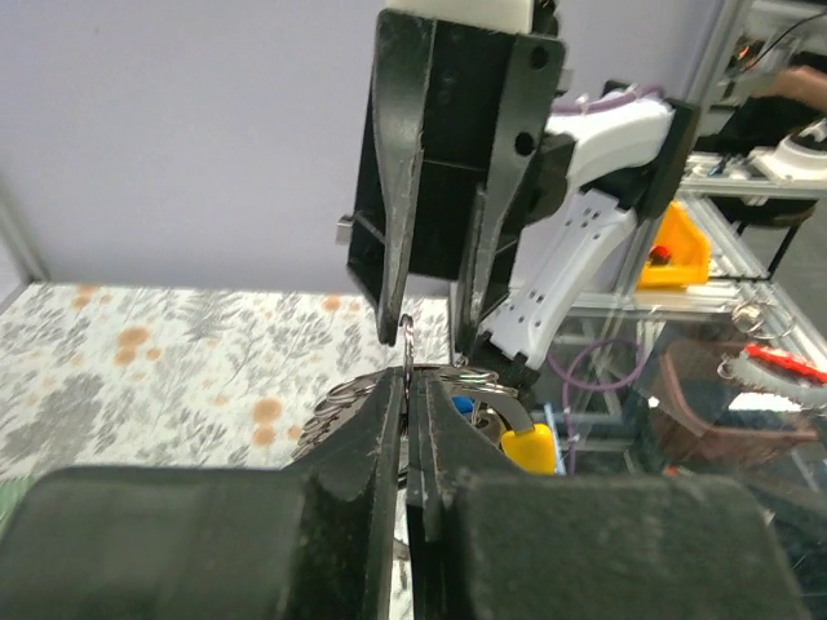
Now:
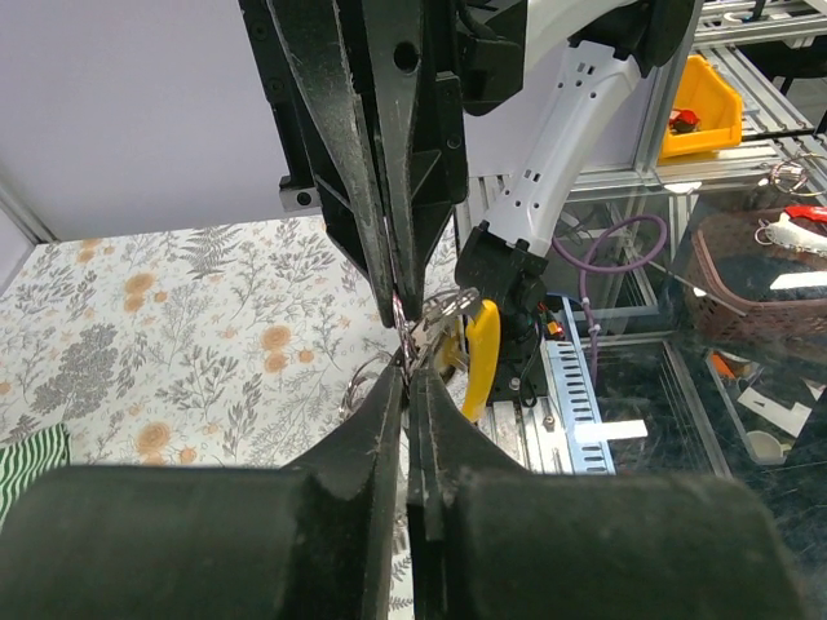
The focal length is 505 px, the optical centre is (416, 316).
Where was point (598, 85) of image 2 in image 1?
[601, 229]
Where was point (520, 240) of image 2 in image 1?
[518, 354]
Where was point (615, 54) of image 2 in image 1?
[619, 205]
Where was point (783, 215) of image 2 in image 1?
[742, 353]
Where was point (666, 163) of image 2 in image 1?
[642, 291]
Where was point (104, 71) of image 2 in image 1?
[143, 138]
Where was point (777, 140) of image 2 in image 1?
[736, 283]
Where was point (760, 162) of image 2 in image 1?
[722, 301]
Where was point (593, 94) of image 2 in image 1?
[596, 236]
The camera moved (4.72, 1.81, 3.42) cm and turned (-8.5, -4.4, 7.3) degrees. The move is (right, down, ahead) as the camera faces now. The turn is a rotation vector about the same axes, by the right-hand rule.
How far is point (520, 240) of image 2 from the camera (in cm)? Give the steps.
In image 1: (518, 354)
Lens distortion: small
With the camera's turn undone = (518, 354) rotated by (8.5, 4.4, -7.3) degrees = (559, 263)
Parallax in x = 559 − 520 = 39 px
Pixels from centre = 559 − 416 = 143 px
Depth = (focal length × move right − pixels from centre × move ahead) ÷ parallax = (505 × 4.72 − 143 × 3.42) ÷ 39 = (2383.6 − 489.06) ÷ 39 = 1894.54 ÷ 39 = 48.6 cm
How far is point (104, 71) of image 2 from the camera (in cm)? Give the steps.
In image 1: (143, 138)
Lens distortion: small
With the camera's turn undone = (143, 138) rotated by (8.5, 4.4, -7.3) degrees = (152, 94)
Parallax in x = 152 − 104 = 48 px
Pixels from centre = 152 − 416 = -264 px
Depth = (focal length × move right − pixels from centre × move ahead) ÷ parallax = (505 × 4.72 − (-264) × 3.42) ÷ 48 = (2383.6 − (-902.88)) ÷ 48 = 3286.48 ÷ 48 = 68.5 cm
